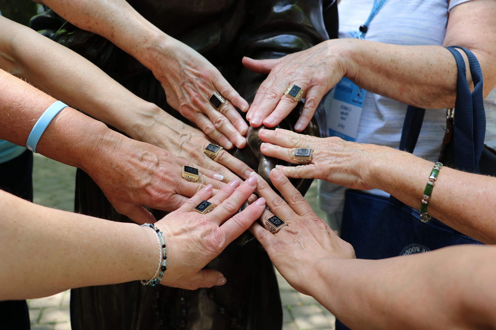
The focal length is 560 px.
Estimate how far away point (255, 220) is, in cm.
64.1
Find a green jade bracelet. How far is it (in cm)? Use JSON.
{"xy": [429, 192], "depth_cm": 61.3}
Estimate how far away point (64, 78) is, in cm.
67.7
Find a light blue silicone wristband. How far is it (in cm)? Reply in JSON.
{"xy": [43, 124], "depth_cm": 60.4}
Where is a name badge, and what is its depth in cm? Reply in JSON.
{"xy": [344, 109], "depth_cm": 94.7}
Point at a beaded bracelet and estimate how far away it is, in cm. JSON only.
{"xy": [160, 255], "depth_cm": 55.8}
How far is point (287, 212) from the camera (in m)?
0.649
